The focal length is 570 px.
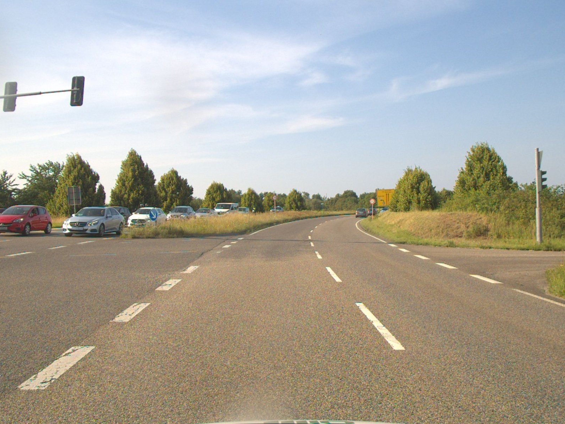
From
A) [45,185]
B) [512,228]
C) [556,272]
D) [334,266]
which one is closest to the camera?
[556,272]

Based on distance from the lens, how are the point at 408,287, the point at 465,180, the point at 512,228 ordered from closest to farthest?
1. the point at 408,287
2. the point at 512,228
3. the point at 465,180

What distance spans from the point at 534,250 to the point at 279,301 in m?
17.3

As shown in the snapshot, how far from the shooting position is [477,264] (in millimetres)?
16785

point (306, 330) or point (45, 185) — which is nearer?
point (306, 330)

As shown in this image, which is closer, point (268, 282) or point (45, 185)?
point (268, 282)

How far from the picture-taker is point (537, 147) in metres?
24.8

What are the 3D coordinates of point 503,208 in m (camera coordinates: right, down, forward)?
(11.96, -0.20, 30.99)

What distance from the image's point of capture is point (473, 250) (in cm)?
2246

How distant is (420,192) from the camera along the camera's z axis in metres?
60.7

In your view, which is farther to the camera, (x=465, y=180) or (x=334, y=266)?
(x=465, y=180)

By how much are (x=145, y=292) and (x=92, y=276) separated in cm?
286

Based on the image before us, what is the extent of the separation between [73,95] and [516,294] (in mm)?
23317

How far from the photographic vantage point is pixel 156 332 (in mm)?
7077

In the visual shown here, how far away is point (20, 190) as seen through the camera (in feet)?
254

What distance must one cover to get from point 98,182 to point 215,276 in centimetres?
5941

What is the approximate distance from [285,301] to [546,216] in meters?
24.3

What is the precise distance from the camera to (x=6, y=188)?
77.9 meters

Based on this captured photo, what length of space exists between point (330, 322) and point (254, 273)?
5.93m

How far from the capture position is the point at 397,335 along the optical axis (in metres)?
7.07

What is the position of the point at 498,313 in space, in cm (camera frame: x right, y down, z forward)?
(331, 149, 877)

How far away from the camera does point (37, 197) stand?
253 feet

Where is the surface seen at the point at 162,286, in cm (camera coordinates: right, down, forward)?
(-233, 138, 1113)
